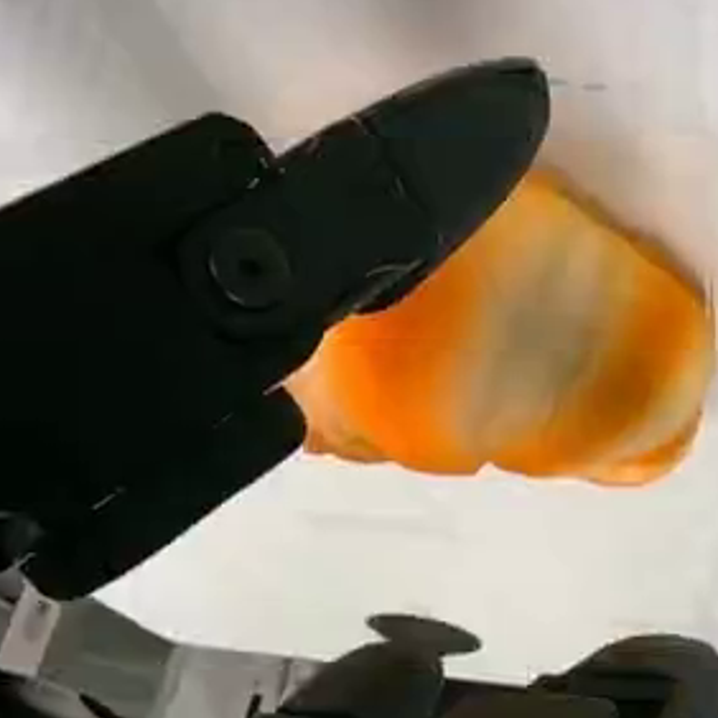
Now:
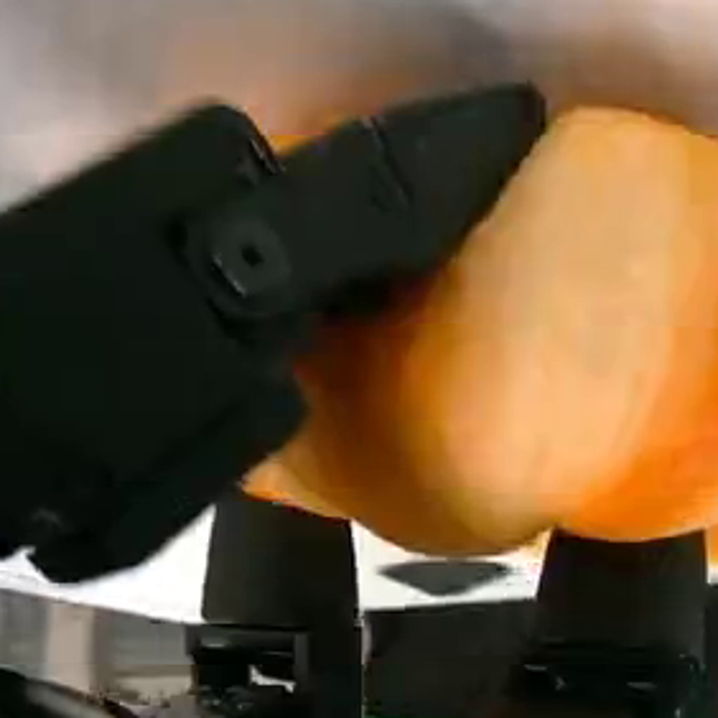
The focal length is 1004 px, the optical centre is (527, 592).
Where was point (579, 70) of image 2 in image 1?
[651, 220]
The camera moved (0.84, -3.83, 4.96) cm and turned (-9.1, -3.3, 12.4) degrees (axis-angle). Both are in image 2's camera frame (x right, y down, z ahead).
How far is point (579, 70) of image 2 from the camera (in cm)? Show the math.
Match in image 1: (651, 220)
Lens distortion: too large to triangulate
Estimated depth ≈ 12.3 cm
